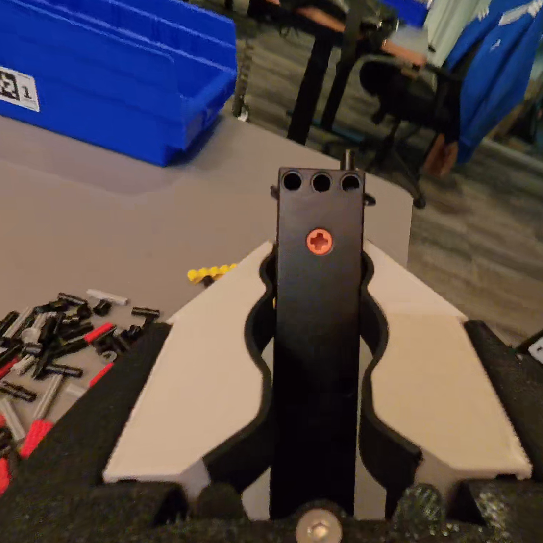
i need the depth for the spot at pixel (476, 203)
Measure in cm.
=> Roughly 252.2 cm from the viewpoint.
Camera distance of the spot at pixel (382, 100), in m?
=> That's 2.012 m.
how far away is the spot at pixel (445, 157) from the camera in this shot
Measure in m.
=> Close to 2.518 m.
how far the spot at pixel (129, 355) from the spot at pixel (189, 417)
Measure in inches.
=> Roughly 0.9 in in a straight line.
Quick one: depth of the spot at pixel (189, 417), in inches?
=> Depth: 2.9 in.
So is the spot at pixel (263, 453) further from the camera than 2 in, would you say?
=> yes
